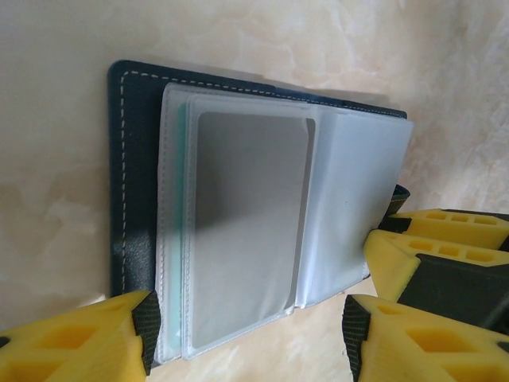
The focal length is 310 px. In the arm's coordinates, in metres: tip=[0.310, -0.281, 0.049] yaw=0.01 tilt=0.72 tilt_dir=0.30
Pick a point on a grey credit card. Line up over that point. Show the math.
Grey credit card: pixel (247, 231)
Where the gripper would land: (209, 276)
Offset right in the image ≈ 0.017 m
Offset up in the image ≈ 0.013 m
Image right, in the arm's axes = (cos(yaw), sin(yaw)) = (cos(0.01), sin(0.01)) = (1.000, 0.010)
Image up, in the arm's axes = (-sin(yaw), cos(yaw)) = (-0.010, 1.000)
Move = offset right × image right + offset up × image up = 0.017 × (1.000, 0.010) + 0.013 × (-0.010, 1.000) = (0.017, 0.013) m
Target = tip + move = (0.310, -0.281) + (0.017, 0.013) = (0.327, -0.268) m
Length of the move = √(0.017² + 0.013²) = 0.021 m
Lined up to begin with (within 0.02 m)? 0.021 ≥ 0.02, so no
